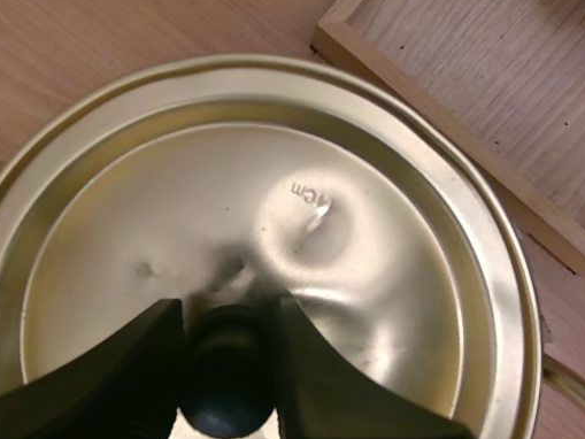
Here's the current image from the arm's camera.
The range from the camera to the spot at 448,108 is 0.193 m.
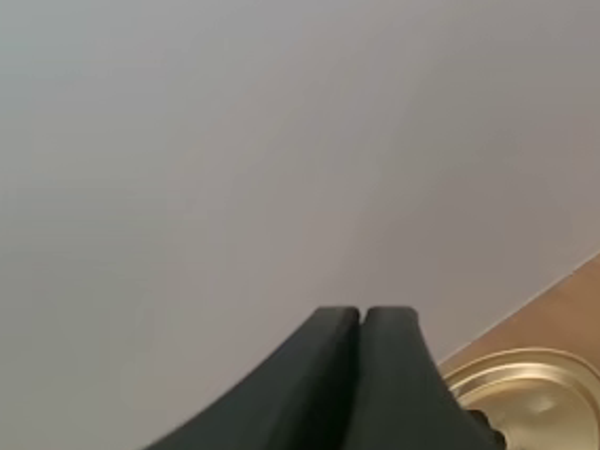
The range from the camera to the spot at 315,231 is 0.638 m.
